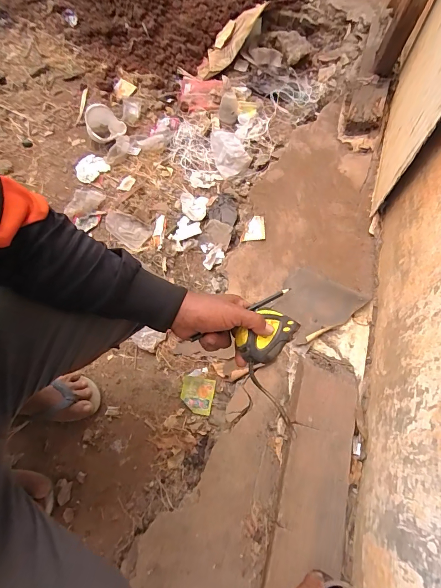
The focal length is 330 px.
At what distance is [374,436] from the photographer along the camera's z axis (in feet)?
2.072

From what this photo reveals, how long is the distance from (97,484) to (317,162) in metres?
1.069

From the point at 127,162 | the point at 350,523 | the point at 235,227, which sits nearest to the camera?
the point at 350,523

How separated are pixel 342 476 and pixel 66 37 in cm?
198.2

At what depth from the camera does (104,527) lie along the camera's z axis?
65.6cm

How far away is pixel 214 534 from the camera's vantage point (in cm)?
62.1

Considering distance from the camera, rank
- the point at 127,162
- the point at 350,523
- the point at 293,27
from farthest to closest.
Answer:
the point at 293,27 > the point at 127,162 > the point at 350,523

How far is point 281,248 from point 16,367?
67.1 cm

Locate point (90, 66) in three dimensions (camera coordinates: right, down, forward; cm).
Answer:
(-55.6, -97.0, 140.5)

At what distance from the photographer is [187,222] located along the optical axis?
1021 millimetres

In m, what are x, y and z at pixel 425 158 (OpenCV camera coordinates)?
(0.472, -0.313, 0.760)

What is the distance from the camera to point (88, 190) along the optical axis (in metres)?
1.080

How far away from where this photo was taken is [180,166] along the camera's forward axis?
113.8cm

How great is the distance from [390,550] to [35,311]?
0.611 meters

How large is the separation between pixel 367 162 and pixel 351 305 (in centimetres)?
54.4

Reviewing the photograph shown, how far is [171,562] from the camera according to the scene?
600 mm

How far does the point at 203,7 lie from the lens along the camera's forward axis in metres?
1.455

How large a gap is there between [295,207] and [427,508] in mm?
743

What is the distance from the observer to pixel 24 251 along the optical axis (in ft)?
1.224

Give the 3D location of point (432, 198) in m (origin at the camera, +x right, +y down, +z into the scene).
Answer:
(0.428, -0.193, 0.666)

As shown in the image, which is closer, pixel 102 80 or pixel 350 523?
pixel 350 523

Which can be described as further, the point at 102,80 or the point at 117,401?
the point at 102,80
